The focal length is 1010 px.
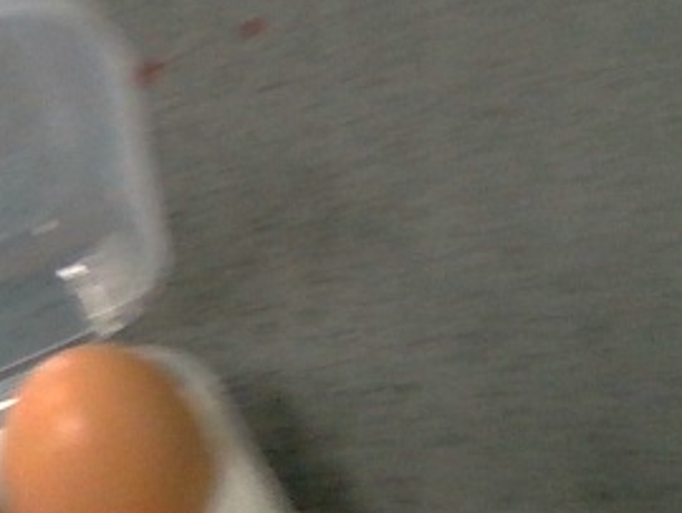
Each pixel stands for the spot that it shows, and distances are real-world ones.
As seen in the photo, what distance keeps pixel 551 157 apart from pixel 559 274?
0.048 m

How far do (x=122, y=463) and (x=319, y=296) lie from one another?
0.338 ft

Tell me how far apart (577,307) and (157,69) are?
0.173m

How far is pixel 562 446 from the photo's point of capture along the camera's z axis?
24.2 cm

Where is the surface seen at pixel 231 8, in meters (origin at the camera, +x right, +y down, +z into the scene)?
(-0.043, -0.096, 0.383)

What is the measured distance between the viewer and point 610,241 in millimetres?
286

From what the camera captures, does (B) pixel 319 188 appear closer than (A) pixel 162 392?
No

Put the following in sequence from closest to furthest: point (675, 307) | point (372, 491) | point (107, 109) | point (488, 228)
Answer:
point (107, 109)
point (372, 491)
point (675, 307)
point (488, 228)

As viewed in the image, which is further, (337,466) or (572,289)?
(572,289)

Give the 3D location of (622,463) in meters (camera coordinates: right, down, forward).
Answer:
(0.062, 0.046, 0.239)

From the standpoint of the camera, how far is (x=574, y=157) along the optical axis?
1.020ft

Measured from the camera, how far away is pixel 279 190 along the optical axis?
30.8cm

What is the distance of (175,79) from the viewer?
353 mm

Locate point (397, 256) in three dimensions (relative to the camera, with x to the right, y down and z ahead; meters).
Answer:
(0.015, 0.000, 0.286)

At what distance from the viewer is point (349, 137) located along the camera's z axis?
0.324m

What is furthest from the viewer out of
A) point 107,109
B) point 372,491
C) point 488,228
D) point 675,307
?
point 488,228

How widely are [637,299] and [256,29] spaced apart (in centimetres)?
17.6

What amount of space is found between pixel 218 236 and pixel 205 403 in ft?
0.322

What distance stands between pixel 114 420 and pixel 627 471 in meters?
0.118

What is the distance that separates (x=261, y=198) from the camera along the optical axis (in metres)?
0.306

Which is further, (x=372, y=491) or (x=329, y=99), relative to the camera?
(x=329, y=99)

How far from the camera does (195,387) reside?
0.205 m

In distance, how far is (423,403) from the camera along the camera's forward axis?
252mm
